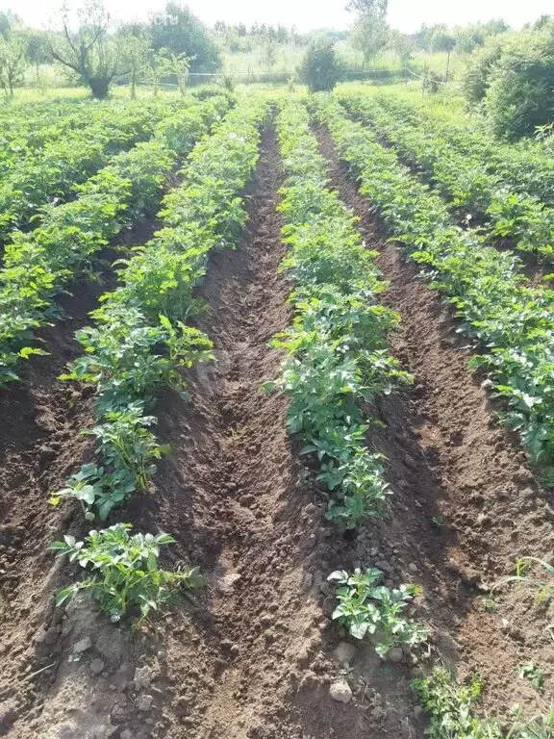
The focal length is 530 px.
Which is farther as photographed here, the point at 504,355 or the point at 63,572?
the point at 504,355

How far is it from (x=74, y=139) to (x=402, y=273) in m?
9.04

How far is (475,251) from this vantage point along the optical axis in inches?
288

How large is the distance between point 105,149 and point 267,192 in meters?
4.27

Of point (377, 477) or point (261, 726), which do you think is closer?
point (261, 726)

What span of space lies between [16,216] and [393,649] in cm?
757

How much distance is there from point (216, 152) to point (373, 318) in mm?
8054

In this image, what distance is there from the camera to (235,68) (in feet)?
137

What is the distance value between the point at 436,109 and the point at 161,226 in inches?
683

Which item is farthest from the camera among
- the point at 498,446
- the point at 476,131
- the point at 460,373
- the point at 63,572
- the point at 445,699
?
the point at 476,131

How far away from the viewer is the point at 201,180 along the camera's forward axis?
1028 centimetres

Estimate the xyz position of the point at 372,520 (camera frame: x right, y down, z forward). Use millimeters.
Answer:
(699, 1100, 3906)

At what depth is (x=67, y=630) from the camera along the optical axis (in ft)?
10.8

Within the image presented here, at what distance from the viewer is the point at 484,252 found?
284 inches

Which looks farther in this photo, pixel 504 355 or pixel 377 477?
pixel 504 355

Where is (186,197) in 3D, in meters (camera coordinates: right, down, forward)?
(-1.54, -2.91, 9.07)

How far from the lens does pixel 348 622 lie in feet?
10.6

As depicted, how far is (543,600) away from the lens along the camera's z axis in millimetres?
3562

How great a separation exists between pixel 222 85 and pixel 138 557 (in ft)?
126

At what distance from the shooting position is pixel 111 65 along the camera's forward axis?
33.1 meters

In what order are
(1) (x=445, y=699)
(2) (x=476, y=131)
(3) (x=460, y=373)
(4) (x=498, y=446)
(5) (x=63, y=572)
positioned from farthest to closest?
(2) (x=476, y=131) > (3) (x=460, y=373) > (4) (x=498, y=446) > (5) (x=63, y=572) > (1) (x=445, y=699)

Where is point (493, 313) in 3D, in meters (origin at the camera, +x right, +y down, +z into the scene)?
(2.17, -0.56, 5.34)

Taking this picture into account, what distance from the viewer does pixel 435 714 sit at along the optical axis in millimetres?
2922
